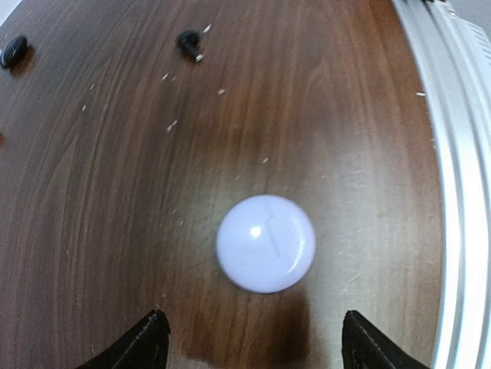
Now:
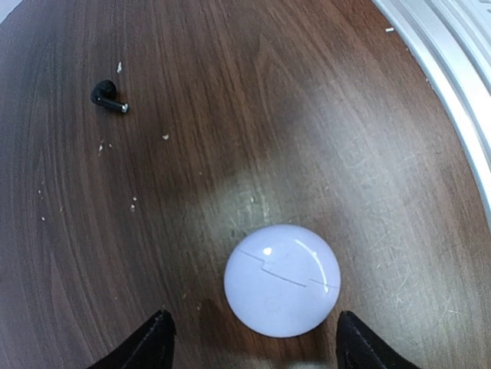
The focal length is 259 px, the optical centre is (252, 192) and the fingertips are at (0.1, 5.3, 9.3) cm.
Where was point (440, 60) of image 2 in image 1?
[450, 133]
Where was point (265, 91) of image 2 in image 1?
[309, 94]
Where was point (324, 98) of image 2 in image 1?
[350, 117]
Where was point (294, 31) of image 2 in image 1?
[349, 65]
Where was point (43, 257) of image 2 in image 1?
[65, 137]
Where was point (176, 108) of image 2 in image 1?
[238, 75]
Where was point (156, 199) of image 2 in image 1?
[192, 130]
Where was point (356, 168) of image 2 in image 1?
[351, 173]
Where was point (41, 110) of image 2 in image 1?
[125, 28]
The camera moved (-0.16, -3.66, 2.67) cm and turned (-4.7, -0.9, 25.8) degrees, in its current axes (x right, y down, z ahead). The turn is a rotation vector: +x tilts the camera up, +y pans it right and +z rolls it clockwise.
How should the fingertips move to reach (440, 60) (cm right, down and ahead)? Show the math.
Match in image 1: (450, 133)
Lens distortion: too large to triangulate
Depth by eye ≈ 11.5 cm
Right of the camera ≈ 11.5 cm
Down from the camera ≈ -8.1 cm
From the fingertips = (right, down, depth) - fingertips = (11.5, -8.1, 11.5) - (0.1, 5.3, 9.3) = (11.4, -13.4, 2.2) cm
If I closed now, would that point be between the fingertips? no
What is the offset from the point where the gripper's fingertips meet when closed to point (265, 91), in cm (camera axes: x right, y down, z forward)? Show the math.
Match in image 1: (309, 94)
Lens distortion: too large to triangulate
Depth by eye ≈ 13.1 cm
Right of the camera ≈ 0.7 cm
Down from the camera ≈ -5.4 cm
From the fingertips = (right, down, depth) - fingertips = (0.7, -5.4, 13.1) - (0.1, 5.3, 9.3) = (0.6, -10.7, 3.8) cm
If I closed now, would that point be between the fingertips? no
